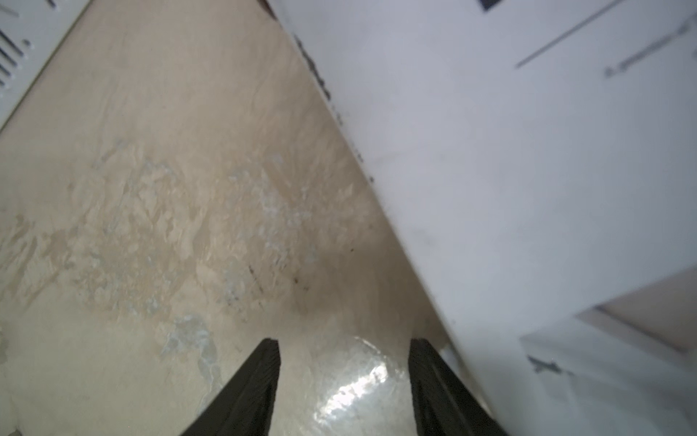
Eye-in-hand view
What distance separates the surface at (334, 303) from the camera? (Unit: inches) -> 4.2 in.
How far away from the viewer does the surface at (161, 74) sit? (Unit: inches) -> 4.5 in.
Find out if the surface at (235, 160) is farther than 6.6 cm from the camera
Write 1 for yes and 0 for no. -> 1
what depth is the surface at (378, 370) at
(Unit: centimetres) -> 10.6 cm.
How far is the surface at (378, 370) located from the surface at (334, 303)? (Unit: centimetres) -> 3.3 cm.
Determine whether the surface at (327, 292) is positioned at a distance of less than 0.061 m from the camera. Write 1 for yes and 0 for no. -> 0
